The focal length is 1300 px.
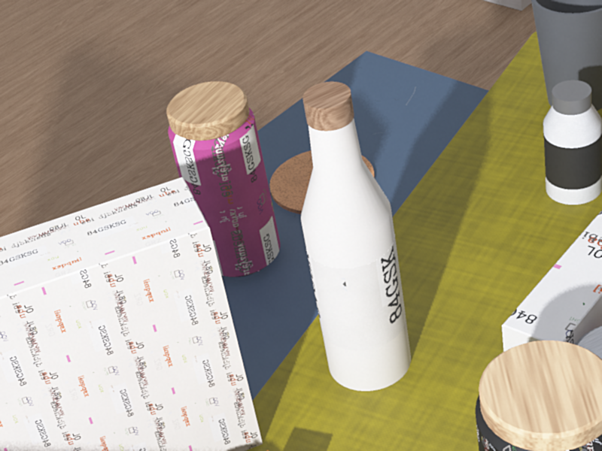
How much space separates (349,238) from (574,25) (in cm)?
35.8

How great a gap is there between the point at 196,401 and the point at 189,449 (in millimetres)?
42

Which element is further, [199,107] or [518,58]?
[518,58]

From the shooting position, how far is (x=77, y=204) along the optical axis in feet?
8.017

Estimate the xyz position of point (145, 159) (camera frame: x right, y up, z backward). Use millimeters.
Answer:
(-303, 128, -2527)

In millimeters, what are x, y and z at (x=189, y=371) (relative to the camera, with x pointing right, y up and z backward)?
(-72, -94, -834)

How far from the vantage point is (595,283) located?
90.9cm

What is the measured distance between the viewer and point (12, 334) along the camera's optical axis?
77.0cm

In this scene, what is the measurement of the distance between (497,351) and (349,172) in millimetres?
199

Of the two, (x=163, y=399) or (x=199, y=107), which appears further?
(x=199, y=107)

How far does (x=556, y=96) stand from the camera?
1.004m

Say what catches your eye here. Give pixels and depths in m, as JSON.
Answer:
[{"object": "bottle", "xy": [351, 250], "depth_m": 0.840}]

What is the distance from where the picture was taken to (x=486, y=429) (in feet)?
2.434

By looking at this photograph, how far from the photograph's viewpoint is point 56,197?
2.471 meters

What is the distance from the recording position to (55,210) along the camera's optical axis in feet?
7.996

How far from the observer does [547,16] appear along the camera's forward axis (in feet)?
3.563

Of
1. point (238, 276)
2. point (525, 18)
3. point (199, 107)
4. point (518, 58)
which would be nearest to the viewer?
point (199, 107)

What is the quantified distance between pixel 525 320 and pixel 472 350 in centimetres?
6.0
